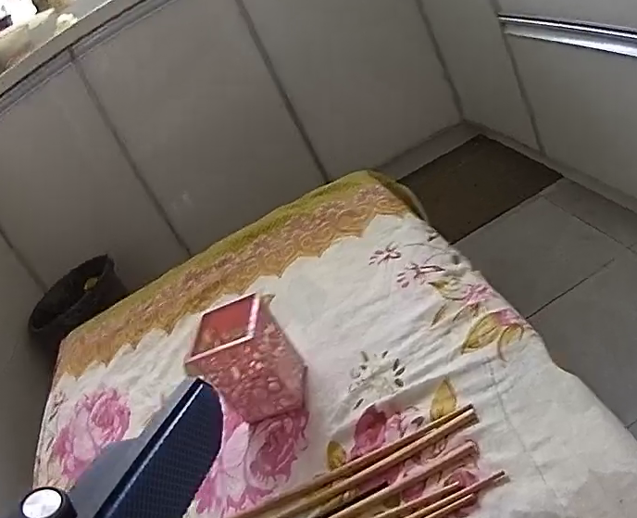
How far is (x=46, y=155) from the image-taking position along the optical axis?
1.254 m

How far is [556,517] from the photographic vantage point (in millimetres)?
323

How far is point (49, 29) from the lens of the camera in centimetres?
141.8

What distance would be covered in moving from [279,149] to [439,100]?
437 millimetres

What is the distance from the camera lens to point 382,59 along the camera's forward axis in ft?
4.412

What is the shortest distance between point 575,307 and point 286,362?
55.6cm

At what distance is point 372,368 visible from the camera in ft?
1.764

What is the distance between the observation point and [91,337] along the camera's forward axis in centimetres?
88.2

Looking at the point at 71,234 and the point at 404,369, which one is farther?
the point at 71,234

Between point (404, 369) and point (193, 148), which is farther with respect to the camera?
point (193, 148)

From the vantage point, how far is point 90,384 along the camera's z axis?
0.767m

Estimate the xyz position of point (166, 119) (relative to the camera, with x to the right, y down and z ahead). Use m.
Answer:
(-0.370, -0.318, 1.291)

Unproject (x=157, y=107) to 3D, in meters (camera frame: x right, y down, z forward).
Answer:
(-0.388, -0.341, 1.273)

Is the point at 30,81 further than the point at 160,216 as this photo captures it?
No

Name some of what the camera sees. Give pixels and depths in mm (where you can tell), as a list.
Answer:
- upright pink perforated square holder (248, 358): 513 mm
- dark waste bin (80, 293)

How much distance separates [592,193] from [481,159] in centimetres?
38.5

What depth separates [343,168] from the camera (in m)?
1.447

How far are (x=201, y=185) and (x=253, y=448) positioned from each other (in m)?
0.945
